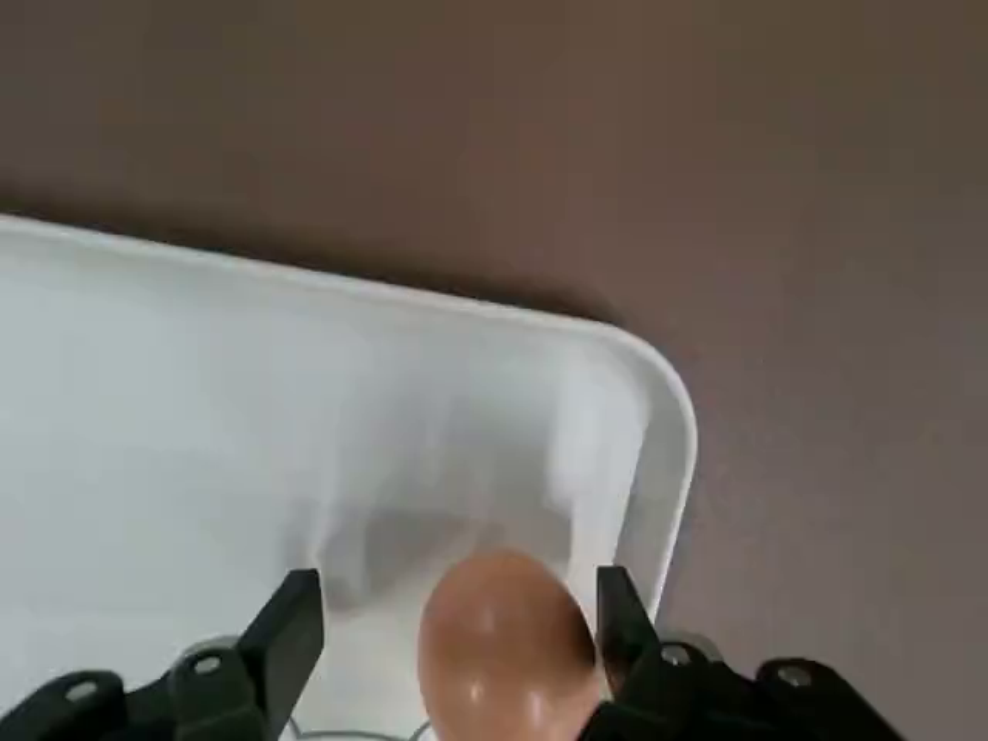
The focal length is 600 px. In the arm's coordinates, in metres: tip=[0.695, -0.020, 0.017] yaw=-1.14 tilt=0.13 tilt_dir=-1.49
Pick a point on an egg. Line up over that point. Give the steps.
Egg: pixel (505, 644)
Spot straight below the gripper: (463, 582)
Error right in the picture ≈ 0.008 m
Error up in the picture ≈ -0.002 m
Picture right, in the arm's axes = (cos(yaw), sin(yaw)) = (cos(-1.14), sin(-1.14)) = (0.418, -0.909)
Picture up, in the arm's axes = (-sin(yaw), cos(yaw)) = (0.909, 0.418)
Move = error right × picture right + error up × picture up = 0.008 × (0.418, -0.909) + (-0.002) × (0.909, 0.418) = (0.002, -0.008) m
Target = tip + move = (0.695, -0.020) + (0.002, -0.008) = (0.697, -0.028) m
Length of the move = √(0.002² + (-0.008)²) = 0.008 m
Lined up already (within 0.02 m)? 0.008 < 0.02, so yes
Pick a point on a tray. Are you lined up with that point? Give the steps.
Tray: pixel (221, 423)
Spot straight below the gripper: (463, 582)
Error right in the picture ≈ -0.059 m
Error up in the picture ≈ 0.044 m
Picture right, in the arm's axes = (cos(yaw), sin(yaw)) = (cos(-1.14), sin(-1.14)) = (0.418, -0.909)
Picture up, in the arm's axes = (-sin(yaw), cos(yaw)) = (0.909, 0.418)
Move = error right × picture right + error up × picture up = -0.059 × (0.418, -0.909) + 0.044 × (0.909, 0.418) = (0.015, 0.072) m
Target = tip + move = (0.695, -0.020) + (0.015, 0.072) = (0.710, 0.052) m
Length of the move = √(0.015² + 0.072²) = 0.074 m
Lined up (within 0.02 m)? 0.074 ≥ 0.02, so no
